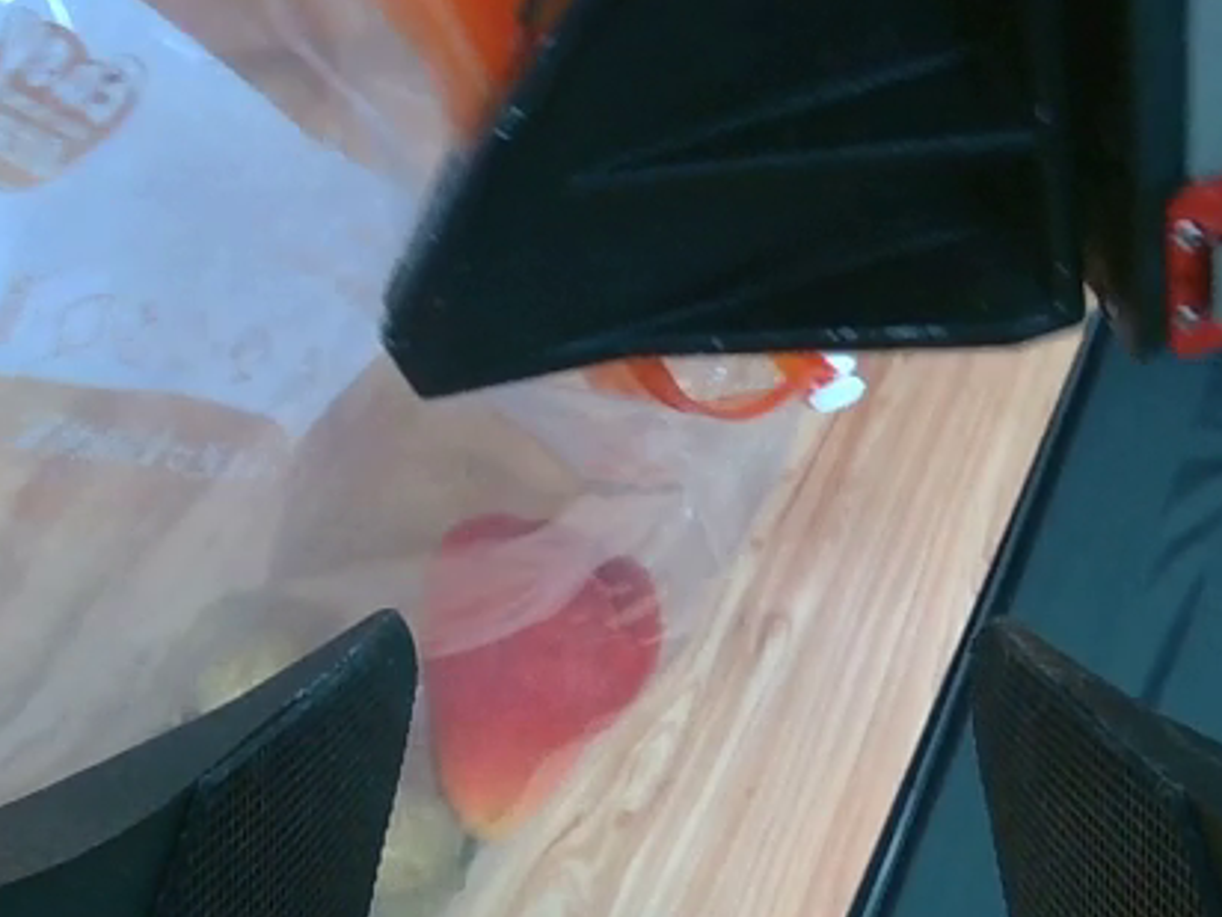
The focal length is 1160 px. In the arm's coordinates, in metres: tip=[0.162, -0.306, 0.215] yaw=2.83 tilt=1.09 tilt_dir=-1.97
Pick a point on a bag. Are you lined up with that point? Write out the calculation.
Bag: pixel (10, 452)
Spot straight below the gripper: (587, 705)
Gap right in the picture ≈ -0.166 m
Gap up in the picture ≈ 0.068 m
Picture right, in the arm's axes = (cos(yaw), sin(yaw)) = (cos(2.83), sin(2.83)) = (-0.952, 0.307)
Picture up, in the arm's axes = (-sin(yaw), cos(yaw)) = (-0.307, -0.952)
Move = gap right × picture right + gap up × picture up = -0.166 × (-0.952, 0.307) + 0.068 × (-0.307, -0.952) = (0.137, -0.116) m
Target = tip + move = (0.162, -0.306) + (0.137, -0.116) = (0.299, -0.422) m
Length of the move = √(0.137² + (-0.116)²) = 0.180 m
Lined up (within 0.02 m)? 0.180 ≥ 0.02, so no
